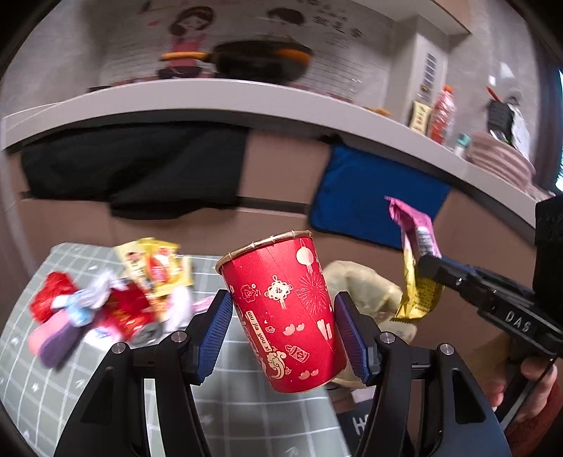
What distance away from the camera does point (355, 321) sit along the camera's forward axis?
8.7 centimetres

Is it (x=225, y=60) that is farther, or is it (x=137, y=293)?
(x=225, y=60)

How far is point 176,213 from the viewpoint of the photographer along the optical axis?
0.387 m

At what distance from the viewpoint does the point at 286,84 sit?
1.703 feet

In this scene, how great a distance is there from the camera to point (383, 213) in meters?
0.461

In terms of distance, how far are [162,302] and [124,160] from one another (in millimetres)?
265

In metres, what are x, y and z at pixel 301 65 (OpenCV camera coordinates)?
(0.050, -0.470, 0.450)

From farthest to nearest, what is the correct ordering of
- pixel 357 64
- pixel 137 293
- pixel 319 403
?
pixel 357 64 → pixel 137 293 → pixel 319 403

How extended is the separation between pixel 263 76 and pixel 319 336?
0.621 meters

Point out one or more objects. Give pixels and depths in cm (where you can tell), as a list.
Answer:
- red paper cup (282, 308): 9.5 cm
- bench (42, 387)

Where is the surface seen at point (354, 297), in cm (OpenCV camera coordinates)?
(16.4, 13.8, 46.6)

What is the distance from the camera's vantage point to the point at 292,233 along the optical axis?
0.104 meters

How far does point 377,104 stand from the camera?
819mm

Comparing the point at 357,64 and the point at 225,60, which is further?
the point at 357,64

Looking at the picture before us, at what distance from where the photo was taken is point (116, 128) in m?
0.277

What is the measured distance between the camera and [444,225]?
494 millimetres

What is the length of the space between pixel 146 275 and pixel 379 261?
54.9cm

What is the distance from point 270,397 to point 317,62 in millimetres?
1081
